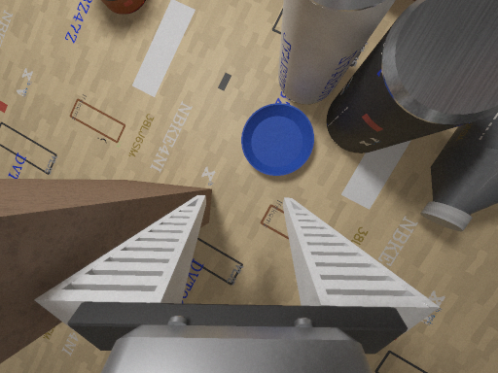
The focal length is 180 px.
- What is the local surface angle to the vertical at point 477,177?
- 47°.
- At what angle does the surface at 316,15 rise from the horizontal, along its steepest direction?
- 90°.
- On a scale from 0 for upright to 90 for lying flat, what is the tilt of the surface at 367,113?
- 0°.
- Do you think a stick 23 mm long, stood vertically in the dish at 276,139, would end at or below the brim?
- No.
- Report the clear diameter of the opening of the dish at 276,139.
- 76 mm.
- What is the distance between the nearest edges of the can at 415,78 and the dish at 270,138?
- 18 mm.
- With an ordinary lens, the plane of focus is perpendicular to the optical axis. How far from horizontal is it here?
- 7°.
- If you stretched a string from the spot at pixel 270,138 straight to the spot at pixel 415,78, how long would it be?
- 131 mm.
